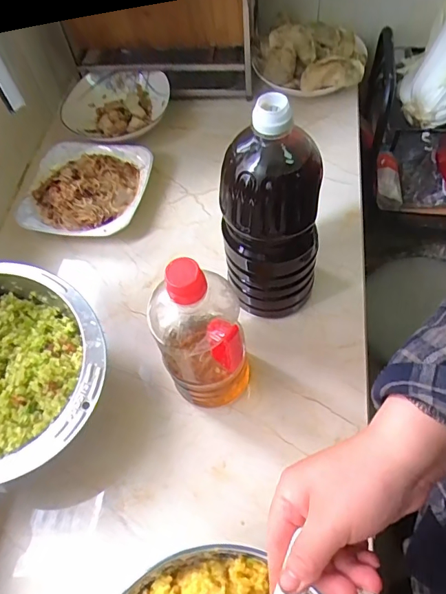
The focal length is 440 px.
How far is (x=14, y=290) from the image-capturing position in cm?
54.5

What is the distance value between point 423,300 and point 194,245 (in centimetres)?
54.8

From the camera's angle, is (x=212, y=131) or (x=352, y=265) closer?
(x=352, y=265)

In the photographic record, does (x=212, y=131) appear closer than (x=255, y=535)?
No

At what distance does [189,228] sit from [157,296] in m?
0.29

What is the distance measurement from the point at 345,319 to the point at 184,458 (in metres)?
0.26

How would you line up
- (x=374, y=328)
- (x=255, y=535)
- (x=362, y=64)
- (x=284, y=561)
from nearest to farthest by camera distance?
1. (x=284, y=561)
2. (x=255, y=535)
3. (x=362, y=64)
4. (x=374, y=328)

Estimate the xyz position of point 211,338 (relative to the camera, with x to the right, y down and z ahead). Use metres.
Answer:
(-0.010, 0.038, 0.403)

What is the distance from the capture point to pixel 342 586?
0.896ft

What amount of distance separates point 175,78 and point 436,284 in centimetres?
68.9

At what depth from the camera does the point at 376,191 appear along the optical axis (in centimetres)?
90.0

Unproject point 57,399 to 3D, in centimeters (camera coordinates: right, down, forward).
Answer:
(-17.5, 10.8, 46.7)

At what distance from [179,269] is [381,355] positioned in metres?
0.67

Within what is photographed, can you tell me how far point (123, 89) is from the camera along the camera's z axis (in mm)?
847

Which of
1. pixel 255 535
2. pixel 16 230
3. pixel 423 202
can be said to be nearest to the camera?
pixel 255 535

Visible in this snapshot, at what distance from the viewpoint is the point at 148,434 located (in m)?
0.52

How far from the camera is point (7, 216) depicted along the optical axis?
73.7 centimetres

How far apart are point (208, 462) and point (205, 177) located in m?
0.47

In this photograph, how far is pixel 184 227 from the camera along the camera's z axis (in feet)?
2.25

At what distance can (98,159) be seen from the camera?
2.437 ft

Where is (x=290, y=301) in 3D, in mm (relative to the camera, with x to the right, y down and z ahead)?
(87, 6, 569)

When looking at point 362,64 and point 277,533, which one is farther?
point 362,64

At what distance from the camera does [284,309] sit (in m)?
0.58
